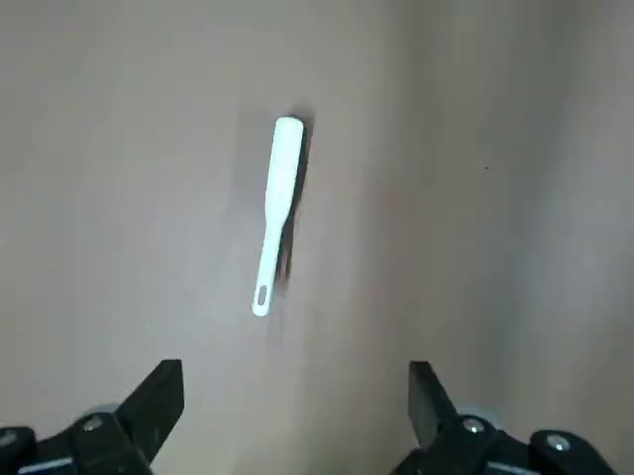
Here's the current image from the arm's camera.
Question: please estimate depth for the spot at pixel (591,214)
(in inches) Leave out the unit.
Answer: 23.1

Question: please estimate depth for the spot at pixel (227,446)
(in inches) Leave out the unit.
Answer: 25.3

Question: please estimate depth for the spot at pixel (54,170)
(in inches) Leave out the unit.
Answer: 22.6

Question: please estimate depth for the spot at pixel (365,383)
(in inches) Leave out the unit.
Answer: 24.7

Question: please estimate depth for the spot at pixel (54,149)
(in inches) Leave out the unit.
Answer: 22.4

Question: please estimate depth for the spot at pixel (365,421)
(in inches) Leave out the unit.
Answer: 25.1

